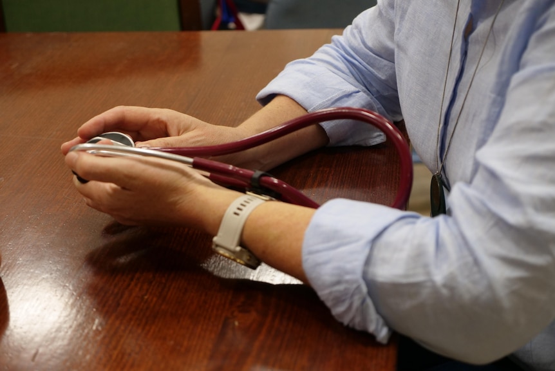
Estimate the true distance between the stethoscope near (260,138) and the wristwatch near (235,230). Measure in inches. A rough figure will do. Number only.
6

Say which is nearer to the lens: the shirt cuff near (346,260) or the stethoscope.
shirt cuff

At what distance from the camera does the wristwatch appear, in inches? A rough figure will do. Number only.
34

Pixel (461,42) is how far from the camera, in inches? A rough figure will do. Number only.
38

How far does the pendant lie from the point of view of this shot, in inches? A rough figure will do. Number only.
40

